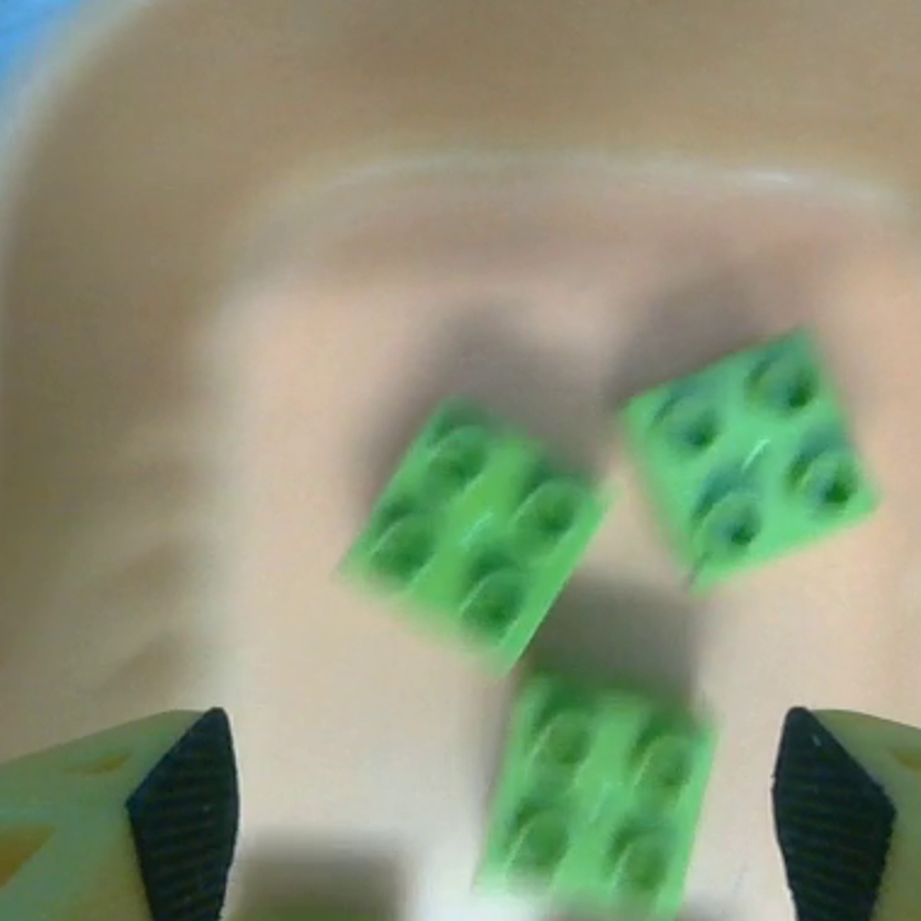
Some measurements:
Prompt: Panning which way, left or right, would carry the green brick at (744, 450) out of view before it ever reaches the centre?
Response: left

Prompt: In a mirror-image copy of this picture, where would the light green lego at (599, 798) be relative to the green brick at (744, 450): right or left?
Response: right

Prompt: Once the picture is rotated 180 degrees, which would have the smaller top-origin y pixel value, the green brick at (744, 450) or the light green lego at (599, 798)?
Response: the light green lego

